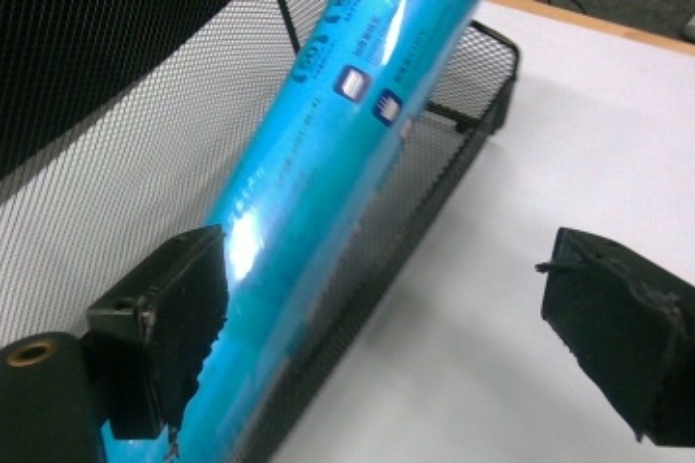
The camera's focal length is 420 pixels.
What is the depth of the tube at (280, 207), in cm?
17.1
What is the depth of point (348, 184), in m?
0.165
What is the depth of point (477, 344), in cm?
22.3
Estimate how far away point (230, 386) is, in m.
0.157
